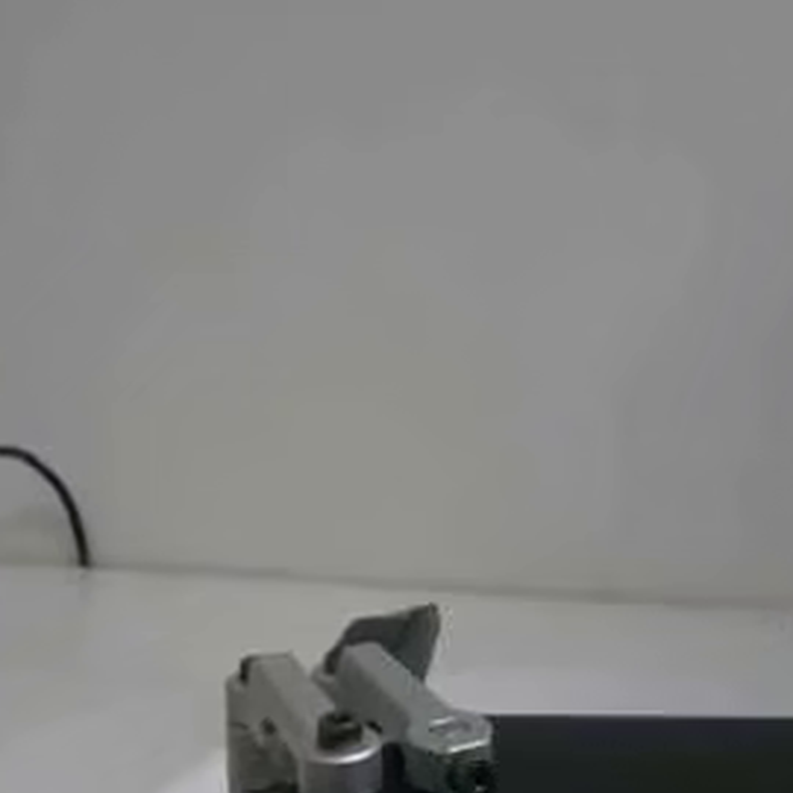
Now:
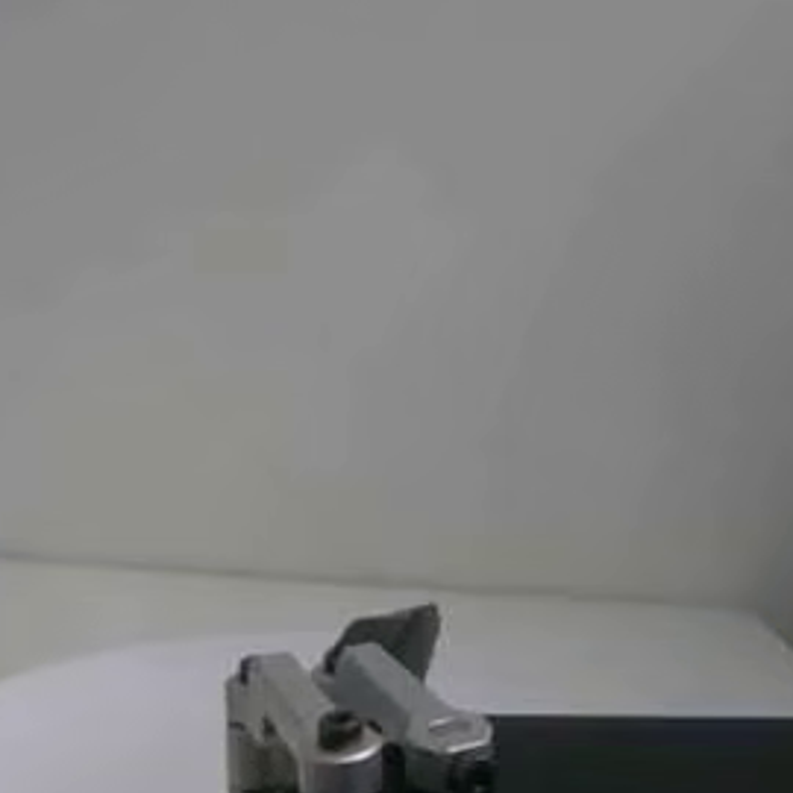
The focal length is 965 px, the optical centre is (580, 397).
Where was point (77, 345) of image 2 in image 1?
[324, 378]
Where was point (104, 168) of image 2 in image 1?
[336, 208]
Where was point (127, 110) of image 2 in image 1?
[353, 150]
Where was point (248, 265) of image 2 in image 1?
[472, 290]
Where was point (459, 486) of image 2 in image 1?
[692, 499]
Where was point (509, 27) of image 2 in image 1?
[720, 17]
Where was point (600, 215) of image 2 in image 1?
out of view
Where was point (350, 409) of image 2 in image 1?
[579, 426]
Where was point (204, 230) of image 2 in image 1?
[429, 259]
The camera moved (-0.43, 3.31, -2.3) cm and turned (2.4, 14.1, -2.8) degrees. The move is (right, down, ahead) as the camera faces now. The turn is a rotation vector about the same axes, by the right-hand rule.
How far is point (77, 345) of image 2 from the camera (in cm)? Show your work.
Same point in image 1: (324, 378)
Lens distortion: small
Without the rotation = (324, 378) rotated by (-2.4, -14.1, 2.8) degrees = (47, 399)
Parallax in y = 399 - 345 = 54 px
Pixels from centre = 399 - 397 = 2 px
Depth = (focal length * move down - pixels from centre * move ahead) / parallax = (965 * 3.31 - 2 * (-2.3)) / 54 = (3194.15 - (-4.6)) / 54 = 3198.75 / 54 = 59.2 cm
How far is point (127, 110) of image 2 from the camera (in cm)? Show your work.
Same point in image 1: (353, 150)
Lens distortion: small
Without the rotation = (353, 150) rotated by (-2.4, -14.1, 2.8) degrees = (98, 154)
Parallax in y = 154 - 110 = 44 px
Pixels from centre = 154 - 397 = -243 px
Depth = (focal length * move down - pixels from centre * move ahead) / parallax = (965 * 3.31 - (-243) * (-2.3)) / 44 = (3194.15 - 558.9) / 44 = 2635.25 / 44 = 59.9 cm
